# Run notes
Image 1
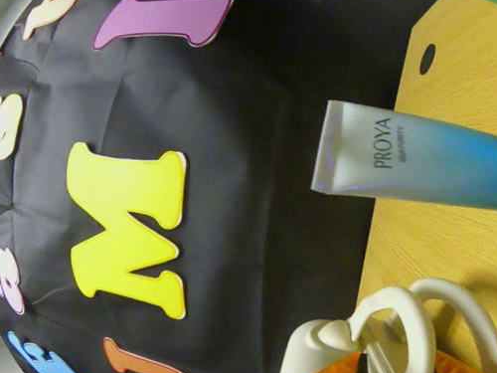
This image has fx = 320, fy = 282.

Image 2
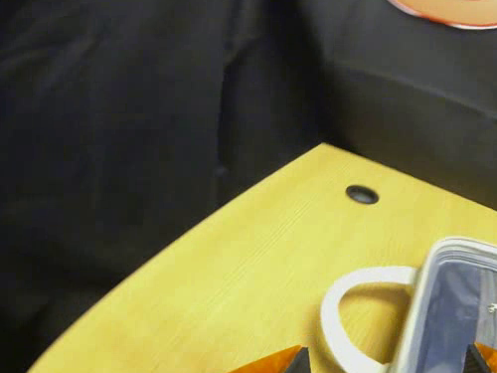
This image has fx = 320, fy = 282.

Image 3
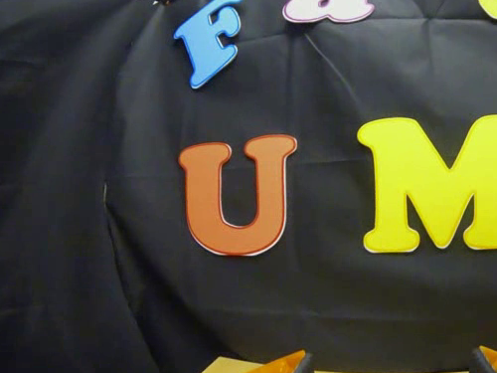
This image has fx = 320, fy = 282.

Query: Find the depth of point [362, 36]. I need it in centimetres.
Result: 59.1 cm.
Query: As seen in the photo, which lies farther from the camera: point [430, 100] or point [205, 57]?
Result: Point [205, 57].
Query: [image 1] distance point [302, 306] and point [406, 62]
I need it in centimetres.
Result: 53.6 cm.
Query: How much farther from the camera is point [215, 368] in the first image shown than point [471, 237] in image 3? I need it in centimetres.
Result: 12.9 cm.
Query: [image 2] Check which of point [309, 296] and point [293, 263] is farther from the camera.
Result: Point [293, 263].
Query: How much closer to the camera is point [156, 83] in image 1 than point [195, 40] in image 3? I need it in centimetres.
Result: 23.0 cm.
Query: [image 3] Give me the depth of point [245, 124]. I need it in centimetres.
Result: 71.4 cm.
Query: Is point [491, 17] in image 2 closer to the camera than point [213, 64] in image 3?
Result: Yes.
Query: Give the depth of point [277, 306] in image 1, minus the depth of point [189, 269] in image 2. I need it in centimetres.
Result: 22.4 cm.
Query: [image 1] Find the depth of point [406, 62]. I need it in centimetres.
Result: 46.7 cm.
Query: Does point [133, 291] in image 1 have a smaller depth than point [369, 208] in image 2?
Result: No.
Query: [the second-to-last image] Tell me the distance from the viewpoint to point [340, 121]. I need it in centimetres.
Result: 58.0 cm.
